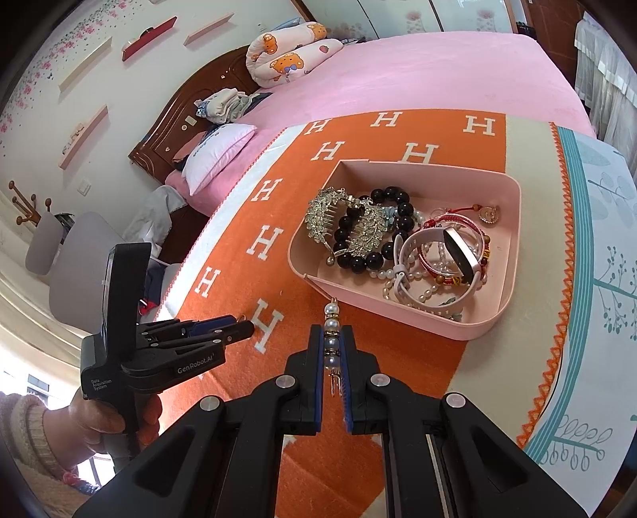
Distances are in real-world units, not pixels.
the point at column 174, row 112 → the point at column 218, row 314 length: 180.6cm
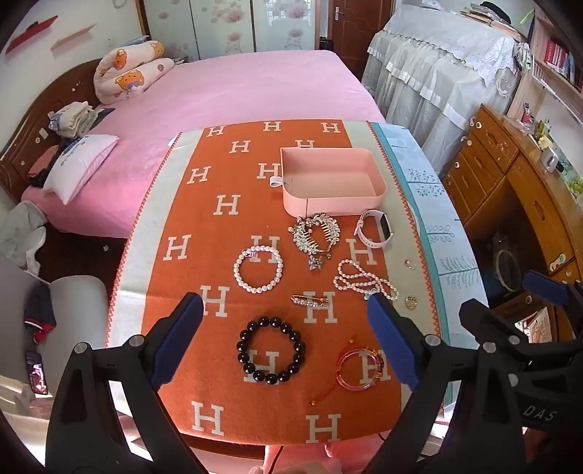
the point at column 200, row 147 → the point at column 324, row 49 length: 276.6cm
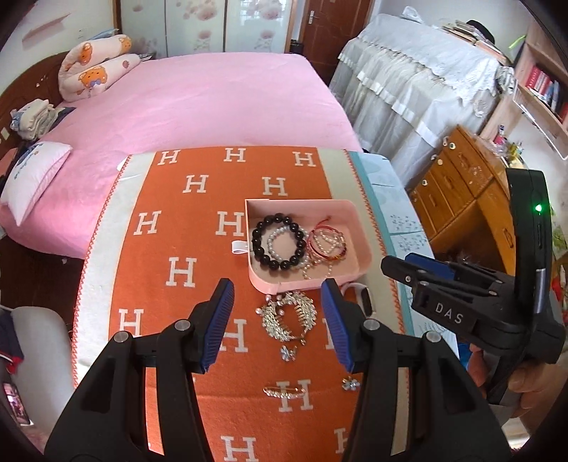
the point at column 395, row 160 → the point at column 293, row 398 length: 133.8cm
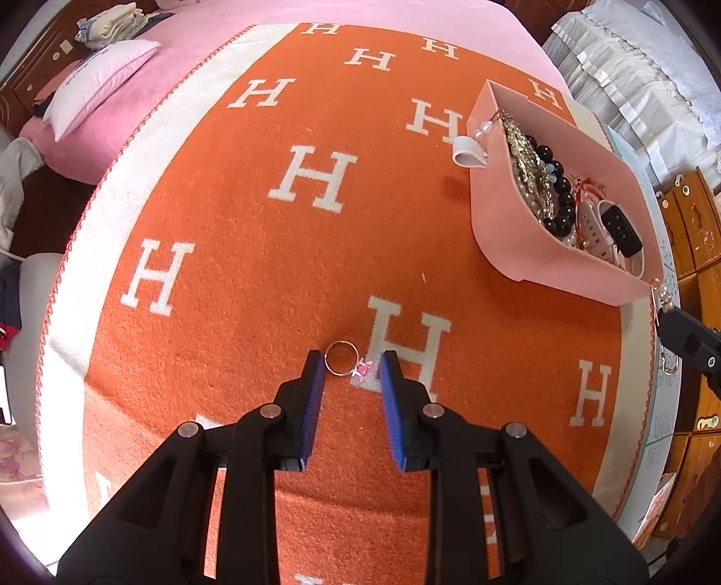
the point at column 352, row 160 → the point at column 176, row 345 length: 15.4cm
